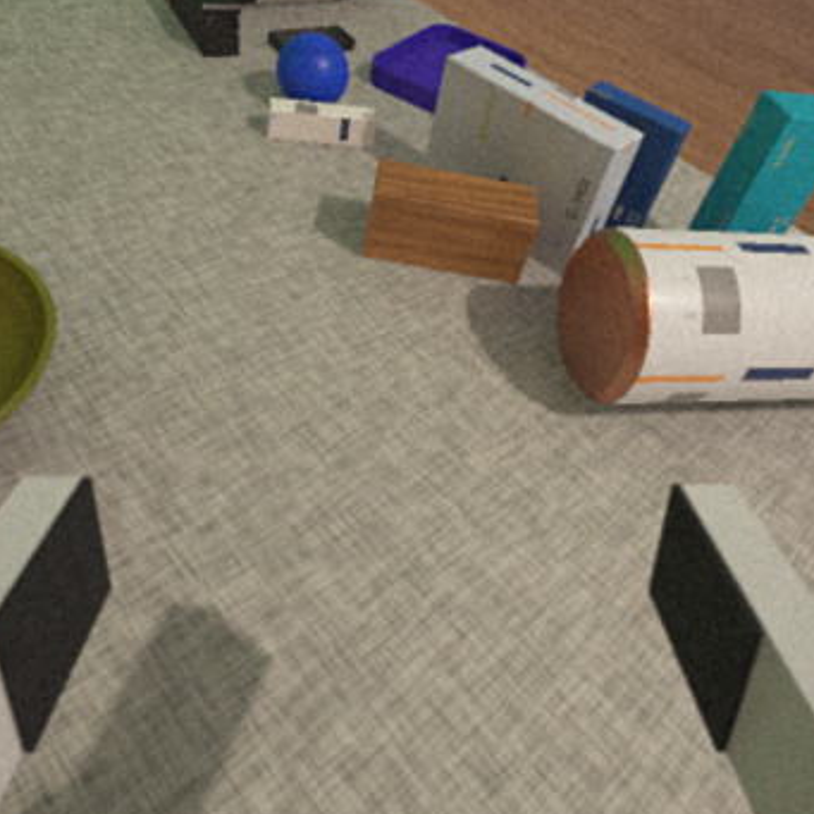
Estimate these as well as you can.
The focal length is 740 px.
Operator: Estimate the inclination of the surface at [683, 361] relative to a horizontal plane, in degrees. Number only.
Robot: 76
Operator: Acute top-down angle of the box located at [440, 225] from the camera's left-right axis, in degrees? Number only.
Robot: 3
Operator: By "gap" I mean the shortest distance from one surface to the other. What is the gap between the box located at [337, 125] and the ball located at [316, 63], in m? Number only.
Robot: 0.008
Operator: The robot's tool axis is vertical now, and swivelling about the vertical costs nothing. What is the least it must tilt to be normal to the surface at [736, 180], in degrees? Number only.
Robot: 90
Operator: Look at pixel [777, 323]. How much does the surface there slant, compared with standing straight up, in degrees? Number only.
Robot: 40
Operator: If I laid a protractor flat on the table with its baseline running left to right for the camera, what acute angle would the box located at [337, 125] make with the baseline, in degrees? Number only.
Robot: 8
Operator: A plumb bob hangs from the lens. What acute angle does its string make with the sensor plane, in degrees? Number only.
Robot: 48
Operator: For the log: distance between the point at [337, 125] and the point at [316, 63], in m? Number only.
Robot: 0.034
